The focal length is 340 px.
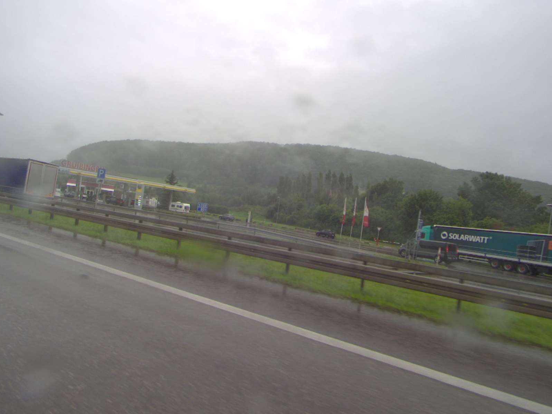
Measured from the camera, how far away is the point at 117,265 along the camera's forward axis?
7.48 m

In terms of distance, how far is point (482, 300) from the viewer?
6626mm

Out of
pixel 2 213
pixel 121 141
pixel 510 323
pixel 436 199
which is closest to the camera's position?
pixel 510 323

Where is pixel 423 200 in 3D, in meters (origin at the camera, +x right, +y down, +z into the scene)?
(33.84, -1.33, 80.08)

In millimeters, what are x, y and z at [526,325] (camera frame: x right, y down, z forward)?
(5488, 2506, 7651)

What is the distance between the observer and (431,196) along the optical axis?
257 ft

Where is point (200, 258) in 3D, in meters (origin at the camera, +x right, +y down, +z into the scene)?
(-2.18, 1.44, 9.69)

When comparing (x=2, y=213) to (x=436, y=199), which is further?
(x=436, y=199)

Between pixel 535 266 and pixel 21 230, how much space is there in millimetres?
47616

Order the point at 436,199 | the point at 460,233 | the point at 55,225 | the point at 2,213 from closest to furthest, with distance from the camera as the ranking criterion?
the point at 55,225, the point at 2,213, the point at 460,233, the point at 436,199

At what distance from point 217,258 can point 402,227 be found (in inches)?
3060

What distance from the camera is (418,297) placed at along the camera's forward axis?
29.9 ft

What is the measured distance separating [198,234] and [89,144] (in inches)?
567

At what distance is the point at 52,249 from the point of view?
838 centimetres

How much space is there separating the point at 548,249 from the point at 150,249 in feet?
122

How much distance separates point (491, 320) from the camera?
22.3 feet

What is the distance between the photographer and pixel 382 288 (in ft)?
32.0

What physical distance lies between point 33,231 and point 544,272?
4692 cm

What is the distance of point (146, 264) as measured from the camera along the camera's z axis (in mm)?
7953

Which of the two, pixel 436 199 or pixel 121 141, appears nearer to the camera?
pixel 121 141

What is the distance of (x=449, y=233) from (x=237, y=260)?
3796 centimetres

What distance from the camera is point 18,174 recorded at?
29.2 metres

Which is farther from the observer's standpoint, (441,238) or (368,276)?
(441,238)
